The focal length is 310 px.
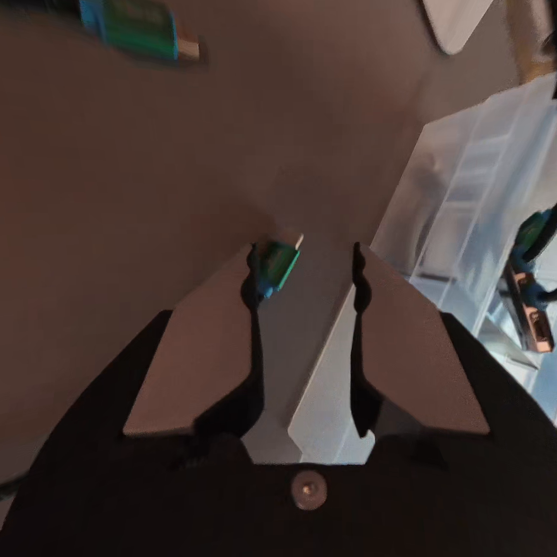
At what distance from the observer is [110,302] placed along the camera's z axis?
0.511ft

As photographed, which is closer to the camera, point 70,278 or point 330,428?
point 70,278

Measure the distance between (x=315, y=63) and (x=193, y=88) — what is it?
8.1 cm

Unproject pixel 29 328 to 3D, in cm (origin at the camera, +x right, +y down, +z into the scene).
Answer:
(-10.3, 2.1, 14.2)

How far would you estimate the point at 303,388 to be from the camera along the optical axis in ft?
0.75

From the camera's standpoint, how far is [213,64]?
159 millimetres

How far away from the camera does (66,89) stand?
0.13 meters

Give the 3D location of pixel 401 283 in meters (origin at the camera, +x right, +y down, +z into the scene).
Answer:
(0.043, 0.002, 0.103)

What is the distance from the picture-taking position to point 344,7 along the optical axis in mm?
191

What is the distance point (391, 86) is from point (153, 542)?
27.3 cm

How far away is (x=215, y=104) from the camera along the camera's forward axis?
0.537 feet

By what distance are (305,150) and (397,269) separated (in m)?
0.10

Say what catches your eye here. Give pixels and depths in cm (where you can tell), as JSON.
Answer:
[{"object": "green HDMI plug", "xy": [279, 265], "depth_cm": 18.1}, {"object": "clear plastic box", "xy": [471, 217]}]

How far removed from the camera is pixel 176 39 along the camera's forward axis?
13.6 cm

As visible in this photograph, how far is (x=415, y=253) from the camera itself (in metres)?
0.20

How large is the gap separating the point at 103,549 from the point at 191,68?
0.582ft

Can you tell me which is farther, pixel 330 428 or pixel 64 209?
pixel 330 428

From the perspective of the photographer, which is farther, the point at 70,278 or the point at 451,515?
the point at 70,278
